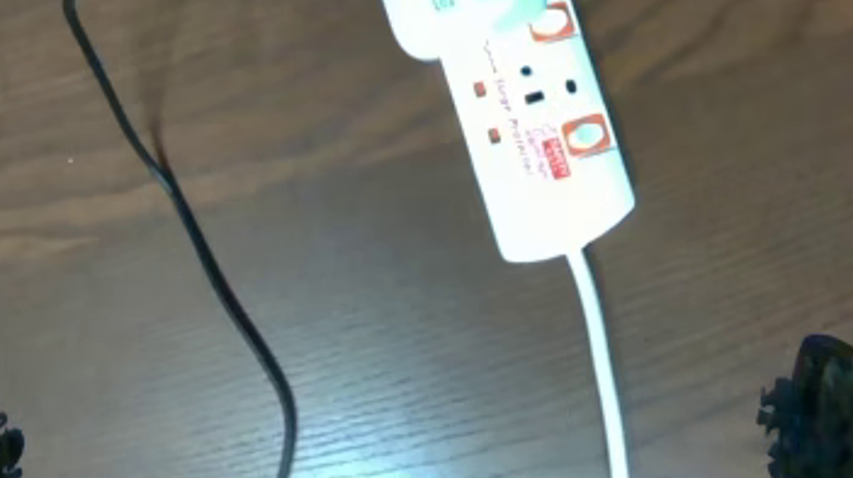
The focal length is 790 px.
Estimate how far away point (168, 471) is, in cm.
40.6
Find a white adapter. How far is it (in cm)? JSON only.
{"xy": [482, 13], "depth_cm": 33.4}
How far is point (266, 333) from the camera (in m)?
0.400
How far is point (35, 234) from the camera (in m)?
0.418
